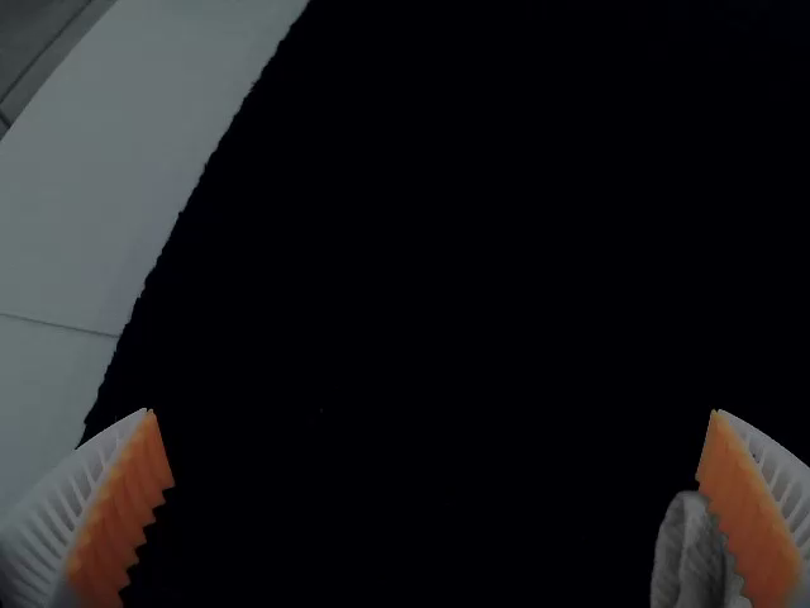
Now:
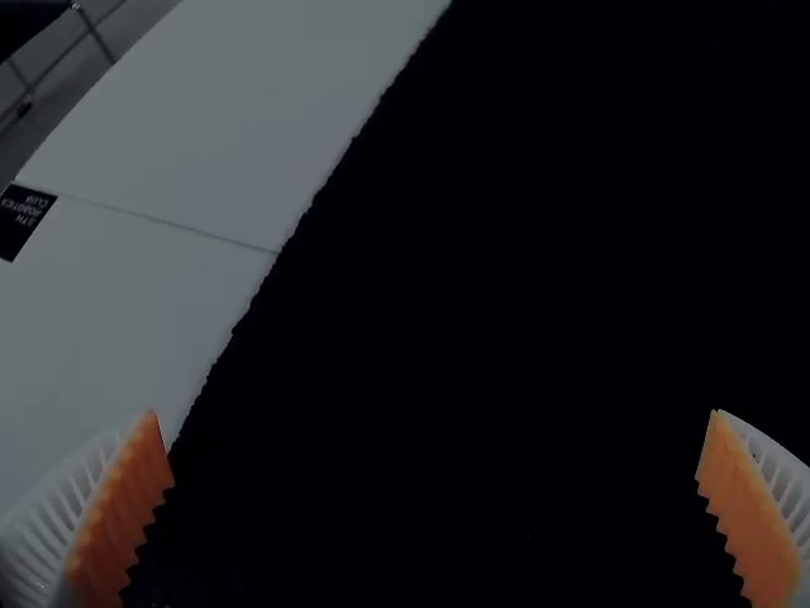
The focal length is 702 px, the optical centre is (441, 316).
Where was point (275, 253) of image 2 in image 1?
[121, 338]
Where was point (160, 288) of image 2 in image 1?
[31, 384]
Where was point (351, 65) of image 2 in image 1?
[183, 133]
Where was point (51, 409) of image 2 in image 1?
out of view
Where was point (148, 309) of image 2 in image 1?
[24, 406]
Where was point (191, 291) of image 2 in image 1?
[56, 385]
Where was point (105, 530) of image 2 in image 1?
on the gripper
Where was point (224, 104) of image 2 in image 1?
[73, 193]
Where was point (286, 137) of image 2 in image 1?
[126, 219]
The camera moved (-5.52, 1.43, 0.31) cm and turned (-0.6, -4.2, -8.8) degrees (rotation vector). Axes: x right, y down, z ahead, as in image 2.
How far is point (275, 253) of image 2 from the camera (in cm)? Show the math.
Match in image 1: (121, 338)
Lens distortion: too large to triangulate
Depth by eye ≈ 31.2 cm
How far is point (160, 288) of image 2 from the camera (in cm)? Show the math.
Match in image 1: (31, 384)
Lens distortion: too large to triangulate
Depth by eye ≈ 30.0 cm
